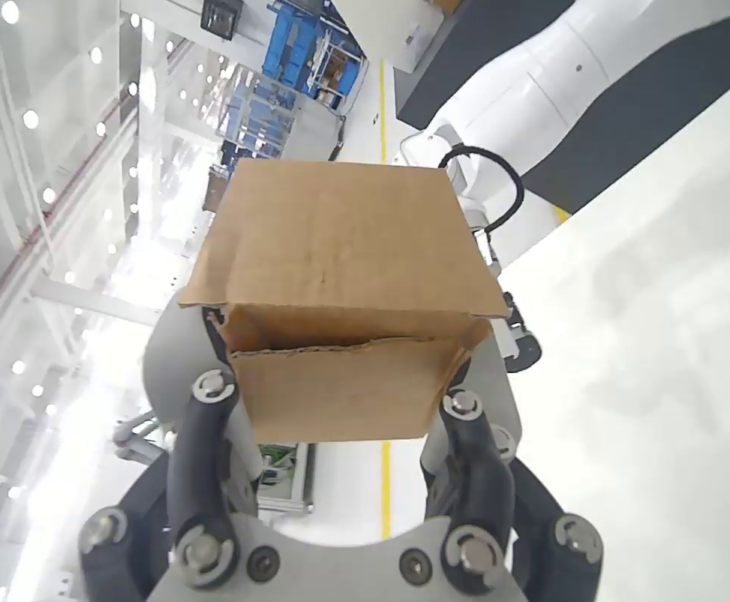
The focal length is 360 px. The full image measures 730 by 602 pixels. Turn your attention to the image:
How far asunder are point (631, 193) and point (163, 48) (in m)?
8.317

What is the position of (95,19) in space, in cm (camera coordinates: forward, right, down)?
(570.6, -466.9, -493.3)

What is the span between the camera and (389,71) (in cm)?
483.7

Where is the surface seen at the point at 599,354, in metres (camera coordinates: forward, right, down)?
(0.589, 0.377, 0.086)

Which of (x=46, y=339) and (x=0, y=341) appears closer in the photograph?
(x=0, y=341)

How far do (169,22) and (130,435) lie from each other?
6.412 metres

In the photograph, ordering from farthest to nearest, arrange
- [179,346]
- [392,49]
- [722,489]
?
[392,49]
[722,489]
[179,346]

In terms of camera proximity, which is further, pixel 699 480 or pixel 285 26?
pixel 285 26

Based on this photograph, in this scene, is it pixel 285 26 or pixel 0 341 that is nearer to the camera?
pixel 0 341

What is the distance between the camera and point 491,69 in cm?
37.5

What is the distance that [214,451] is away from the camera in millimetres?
70

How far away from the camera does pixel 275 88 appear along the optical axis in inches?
242.88

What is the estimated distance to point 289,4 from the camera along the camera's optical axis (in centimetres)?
596.5

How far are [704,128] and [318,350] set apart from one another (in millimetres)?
731

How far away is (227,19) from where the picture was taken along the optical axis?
565.5 centimetres

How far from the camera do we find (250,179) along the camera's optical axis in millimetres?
128

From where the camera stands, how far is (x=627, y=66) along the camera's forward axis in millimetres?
330

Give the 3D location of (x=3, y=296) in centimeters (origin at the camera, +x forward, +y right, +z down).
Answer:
(518.3, -587.1, -8.7)

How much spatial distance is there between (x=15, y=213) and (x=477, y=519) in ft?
26.011

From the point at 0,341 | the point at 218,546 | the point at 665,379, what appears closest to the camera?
the point at 218,546

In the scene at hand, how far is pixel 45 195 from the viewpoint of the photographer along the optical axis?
5.864 m

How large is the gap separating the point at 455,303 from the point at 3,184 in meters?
7.679

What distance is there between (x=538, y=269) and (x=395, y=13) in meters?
0.819
